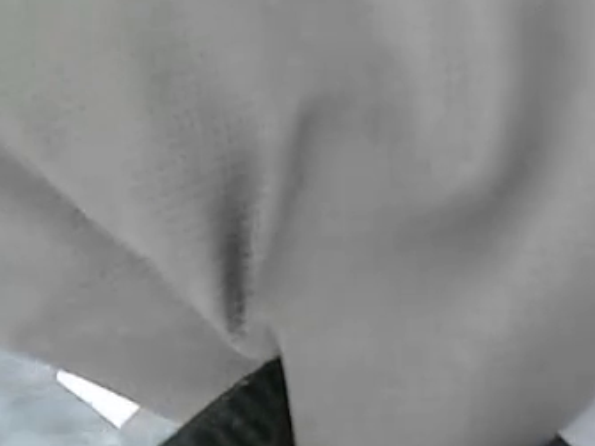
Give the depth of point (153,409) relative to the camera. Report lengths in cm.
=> 15.6 centimeters
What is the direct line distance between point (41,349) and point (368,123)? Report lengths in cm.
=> 7.4 centimeters
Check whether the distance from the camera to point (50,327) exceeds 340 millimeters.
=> Nope
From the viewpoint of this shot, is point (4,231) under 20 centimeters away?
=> Yep
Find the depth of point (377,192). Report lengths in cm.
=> 13.0 centimeters
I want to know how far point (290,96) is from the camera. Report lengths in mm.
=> 129 millimeters
